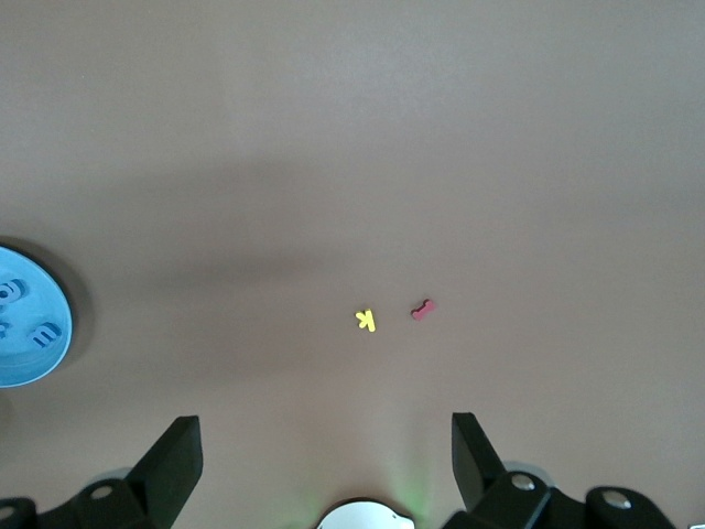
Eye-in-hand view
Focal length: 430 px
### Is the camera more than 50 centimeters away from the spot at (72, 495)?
Yes

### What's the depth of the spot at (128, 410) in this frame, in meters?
About 0.613 meters

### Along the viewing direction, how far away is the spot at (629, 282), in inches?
About 24.5 inches

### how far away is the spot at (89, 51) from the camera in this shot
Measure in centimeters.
About 46.2 centimeters

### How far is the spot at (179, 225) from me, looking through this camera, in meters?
About 0.533 meters

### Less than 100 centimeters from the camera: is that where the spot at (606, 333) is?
Yes

